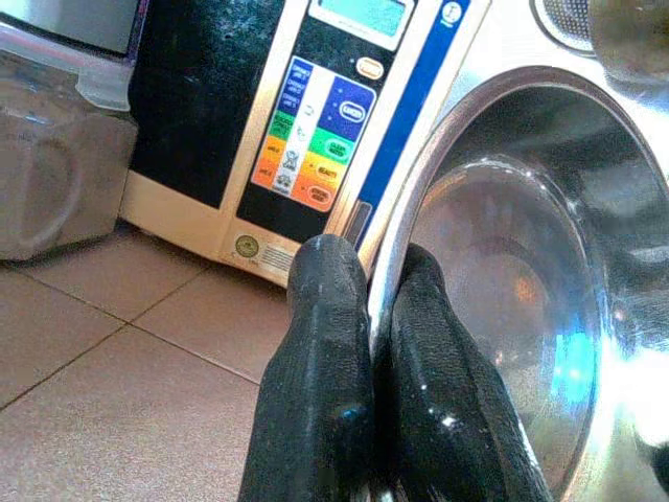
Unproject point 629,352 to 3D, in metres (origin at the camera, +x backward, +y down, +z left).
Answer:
(-0.179, 0.044, -0.125)

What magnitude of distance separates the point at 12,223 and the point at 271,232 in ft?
0.560

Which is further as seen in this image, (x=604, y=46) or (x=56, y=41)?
(x=604, y=46)

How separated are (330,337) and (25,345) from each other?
0.784 feet

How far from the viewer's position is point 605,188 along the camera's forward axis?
16.5 cm

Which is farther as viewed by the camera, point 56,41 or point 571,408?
point 56,41

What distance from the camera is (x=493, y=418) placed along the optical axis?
0.057 m

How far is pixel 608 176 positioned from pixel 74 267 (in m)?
0.333

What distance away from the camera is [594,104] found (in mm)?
133

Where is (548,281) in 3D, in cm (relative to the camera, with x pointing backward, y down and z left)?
(-17.4, 1.3, -8.7)

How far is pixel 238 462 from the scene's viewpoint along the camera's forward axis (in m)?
0.218

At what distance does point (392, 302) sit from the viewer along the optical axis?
76 mm

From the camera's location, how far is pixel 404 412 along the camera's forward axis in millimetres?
61

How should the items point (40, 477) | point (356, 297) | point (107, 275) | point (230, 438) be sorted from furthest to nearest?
point (107, 275)
point (230, 438)
point (40, 477)
point (356, 297)

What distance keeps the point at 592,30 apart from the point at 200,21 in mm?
381

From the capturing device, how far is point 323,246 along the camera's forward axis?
0.092m

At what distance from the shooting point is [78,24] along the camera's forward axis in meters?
0.265

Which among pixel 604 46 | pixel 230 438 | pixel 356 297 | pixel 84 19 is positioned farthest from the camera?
pixel 604 46

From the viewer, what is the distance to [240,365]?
0.946 ft

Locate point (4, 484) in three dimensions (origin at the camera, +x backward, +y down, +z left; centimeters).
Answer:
(-16.6, 9.2, 13.1)

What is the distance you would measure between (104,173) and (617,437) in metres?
0.336

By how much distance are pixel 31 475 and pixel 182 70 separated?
0.884ft

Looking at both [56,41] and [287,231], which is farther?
[287,231]
